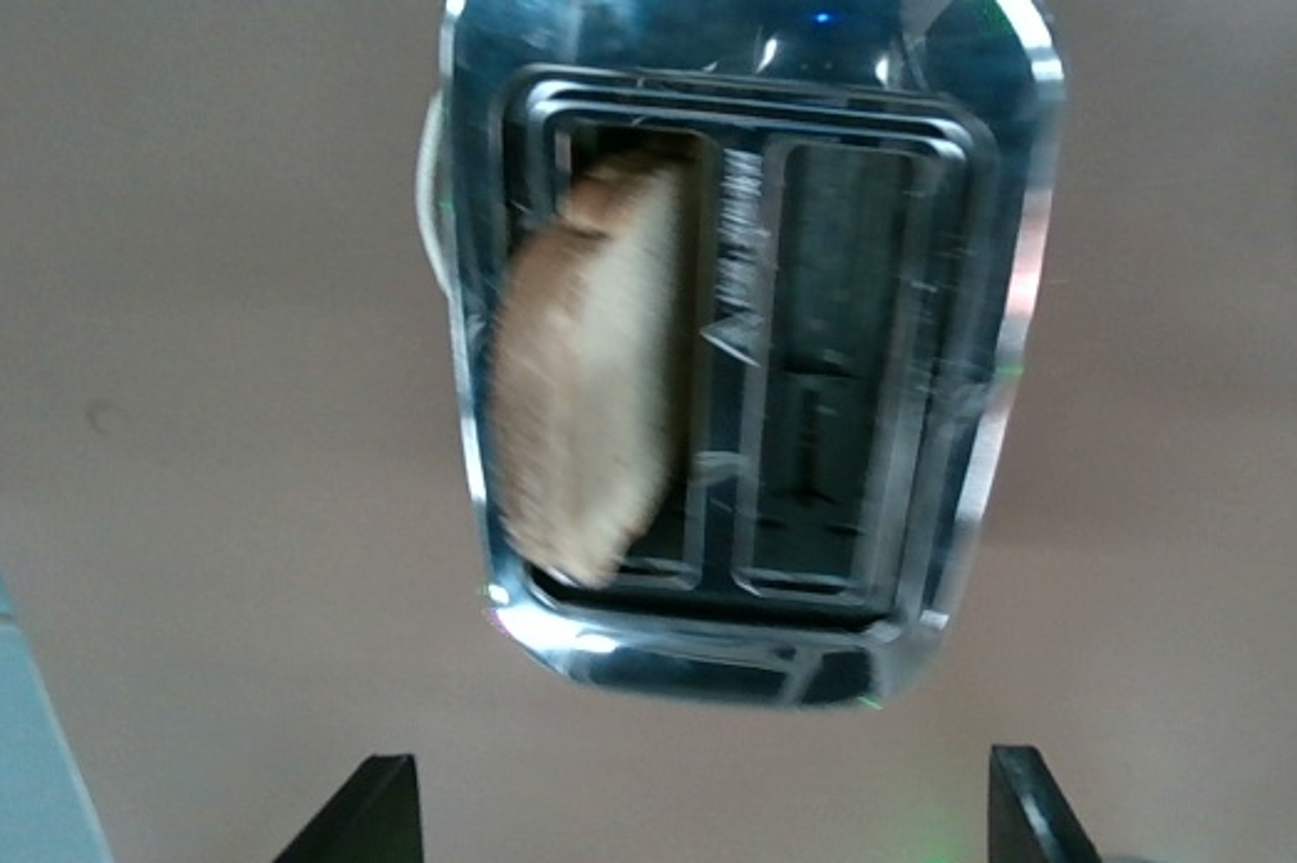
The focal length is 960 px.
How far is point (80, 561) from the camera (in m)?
0.546
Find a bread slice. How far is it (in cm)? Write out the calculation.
Position in the image: (596, 328)
Opposite edges: (580, 583), (599, 167)
Size in pixels = √((599 - 580)² + (583 - 167)²) = 416 px
Real size ≈ 10.8 cm
Distance from the camera = focal length · real size / size in pixels = 960 · 10.8 / 416 = 24.9 cm
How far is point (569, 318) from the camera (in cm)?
21.3
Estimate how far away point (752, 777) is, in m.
0.604
